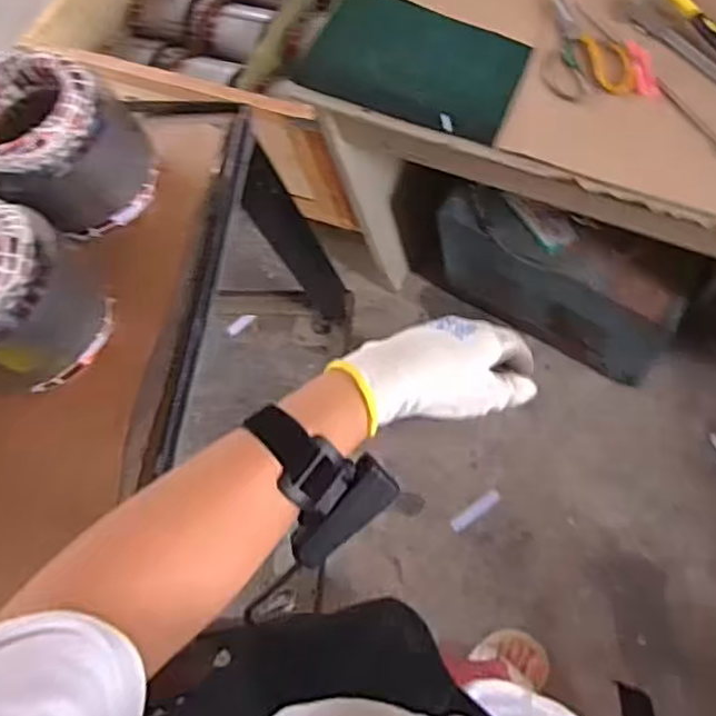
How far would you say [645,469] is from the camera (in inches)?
54.72

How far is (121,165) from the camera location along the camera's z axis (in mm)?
775

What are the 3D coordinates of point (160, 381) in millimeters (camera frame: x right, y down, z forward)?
(-189, 16, 729)

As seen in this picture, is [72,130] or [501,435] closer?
[72,130]

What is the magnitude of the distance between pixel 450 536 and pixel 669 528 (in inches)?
17.18

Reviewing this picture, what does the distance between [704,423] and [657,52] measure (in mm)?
886

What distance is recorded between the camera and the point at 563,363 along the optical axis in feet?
4.928

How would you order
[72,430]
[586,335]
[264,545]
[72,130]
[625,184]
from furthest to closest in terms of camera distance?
1. [586,335]
2. [72,430]
3. [625,184]
4. [72,130]
5. [264,545]

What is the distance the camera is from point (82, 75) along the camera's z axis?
2.244 feet

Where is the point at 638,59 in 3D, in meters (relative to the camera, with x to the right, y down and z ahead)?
(0.368, -0.388, 0.794)

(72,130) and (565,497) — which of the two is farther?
(565,497)

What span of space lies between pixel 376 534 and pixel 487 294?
537 millimetres

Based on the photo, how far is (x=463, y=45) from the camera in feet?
2.811

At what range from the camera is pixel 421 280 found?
5.246 feet

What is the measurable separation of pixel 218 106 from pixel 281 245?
25.9 centimetres

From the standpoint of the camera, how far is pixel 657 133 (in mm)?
776

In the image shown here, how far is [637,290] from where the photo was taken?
110.8 centimetres

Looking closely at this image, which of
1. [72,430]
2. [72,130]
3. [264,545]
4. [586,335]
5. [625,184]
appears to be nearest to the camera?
[264,545]

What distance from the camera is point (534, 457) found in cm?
146.0

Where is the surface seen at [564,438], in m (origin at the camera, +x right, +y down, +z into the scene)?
(0.440, 0.167, 1.451)

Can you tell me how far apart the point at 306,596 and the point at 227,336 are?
60.7 cm

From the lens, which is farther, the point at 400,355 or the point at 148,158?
the point at 148,158

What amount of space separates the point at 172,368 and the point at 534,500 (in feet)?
3.073
